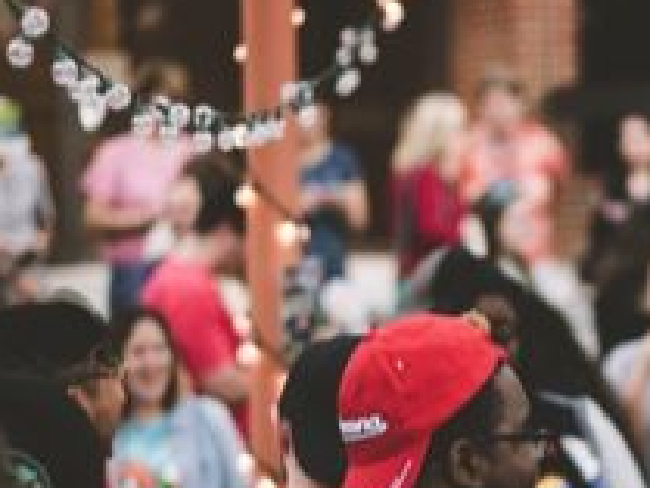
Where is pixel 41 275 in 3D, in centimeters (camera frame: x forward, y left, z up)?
(1581, 153, -17)

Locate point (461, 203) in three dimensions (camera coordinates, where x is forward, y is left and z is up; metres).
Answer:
(15.51, -0.73, 0.22)

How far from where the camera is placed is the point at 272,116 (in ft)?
29.0

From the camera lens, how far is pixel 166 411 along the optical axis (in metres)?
9.33

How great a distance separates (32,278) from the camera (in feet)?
46.6

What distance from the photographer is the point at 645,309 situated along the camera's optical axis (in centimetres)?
1340

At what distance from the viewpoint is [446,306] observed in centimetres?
794

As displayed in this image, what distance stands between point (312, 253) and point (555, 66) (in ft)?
23.1

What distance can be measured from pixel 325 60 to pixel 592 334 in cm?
608

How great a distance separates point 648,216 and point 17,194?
392cm

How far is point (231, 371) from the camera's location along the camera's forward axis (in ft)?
34.4

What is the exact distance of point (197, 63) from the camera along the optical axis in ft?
67.5

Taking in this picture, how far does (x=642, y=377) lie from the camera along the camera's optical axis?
1043cm

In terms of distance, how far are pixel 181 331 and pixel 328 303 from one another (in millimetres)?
2354

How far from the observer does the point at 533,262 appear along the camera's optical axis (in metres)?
14.1

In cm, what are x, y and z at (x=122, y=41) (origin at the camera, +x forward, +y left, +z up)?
(2005, 138, 138)

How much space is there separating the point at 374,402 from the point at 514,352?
10.6 ft
